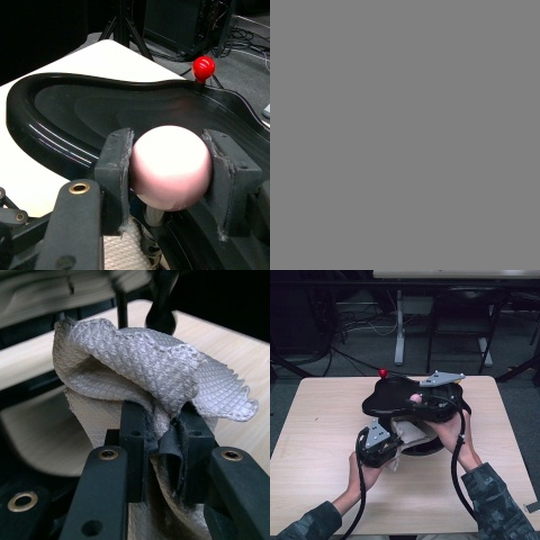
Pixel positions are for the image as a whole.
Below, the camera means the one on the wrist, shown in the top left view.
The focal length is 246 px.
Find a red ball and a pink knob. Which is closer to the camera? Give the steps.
Red ball: pixel (203, 66), depth ~ 32.4 cm
Pink knob: pixel (170, 167), depth ~ 8.2 cm
Comparison: 8.2 < 32.4
Answer: pink knob
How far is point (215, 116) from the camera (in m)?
0.305
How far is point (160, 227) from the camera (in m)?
0.104
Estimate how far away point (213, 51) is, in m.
1.787
